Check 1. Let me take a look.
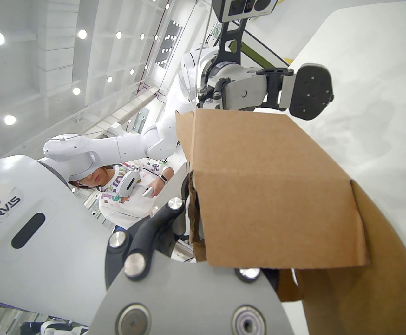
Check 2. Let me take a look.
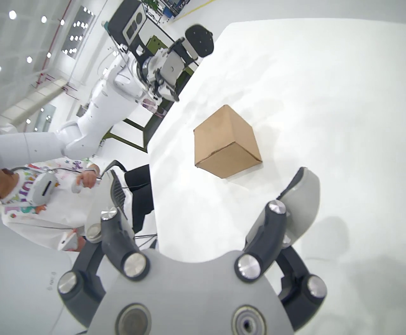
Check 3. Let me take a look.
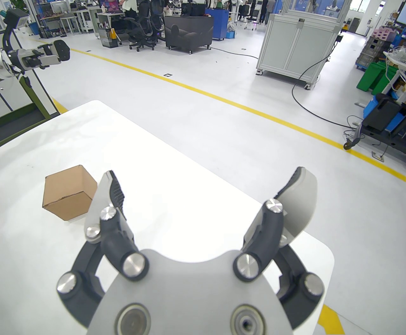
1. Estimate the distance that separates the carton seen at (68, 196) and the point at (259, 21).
About 23.7 feet.
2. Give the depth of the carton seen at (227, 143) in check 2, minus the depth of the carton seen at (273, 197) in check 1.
0.5 feet.
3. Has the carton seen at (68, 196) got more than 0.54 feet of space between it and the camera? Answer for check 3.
Yep.
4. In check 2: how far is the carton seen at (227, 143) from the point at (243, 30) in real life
About 1.4 feet.
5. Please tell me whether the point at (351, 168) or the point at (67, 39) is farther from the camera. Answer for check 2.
The point at (67, 39).
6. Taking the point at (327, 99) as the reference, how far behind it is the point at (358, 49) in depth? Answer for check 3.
About 7.5 feet.
